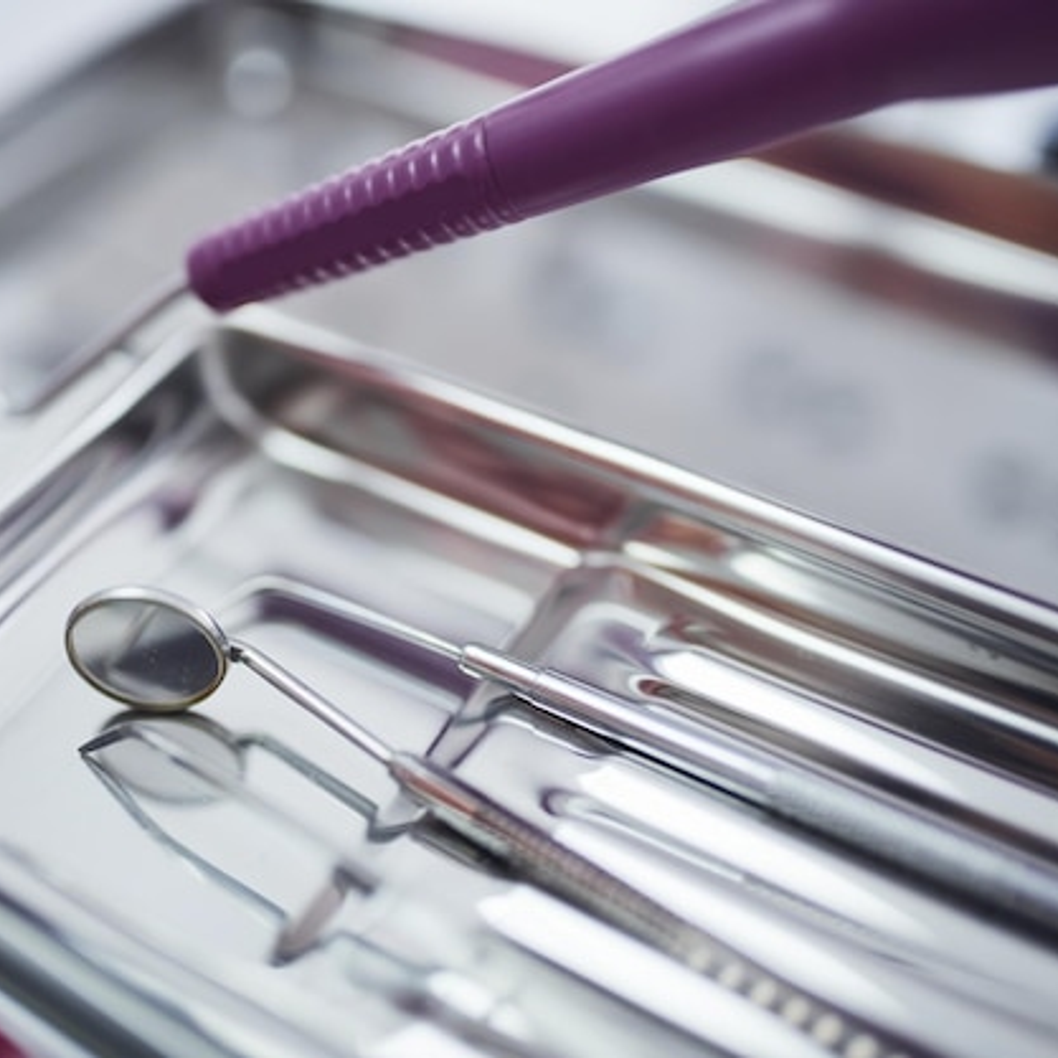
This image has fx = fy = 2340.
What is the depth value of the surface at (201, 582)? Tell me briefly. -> It's roughly 0.324 m from the lens.
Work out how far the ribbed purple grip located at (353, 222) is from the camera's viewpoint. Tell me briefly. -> The depth is 0.304 m.
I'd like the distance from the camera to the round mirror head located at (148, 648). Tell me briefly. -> Looks like 0.303 m.
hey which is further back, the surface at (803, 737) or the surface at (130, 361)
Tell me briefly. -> That would be the surface at (130, 361).
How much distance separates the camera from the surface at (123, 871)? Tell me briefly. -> Estimated at 0.288 m.
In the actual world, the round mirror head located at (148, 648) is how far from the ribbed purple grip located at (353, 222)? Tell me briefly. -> About 0.061 m.
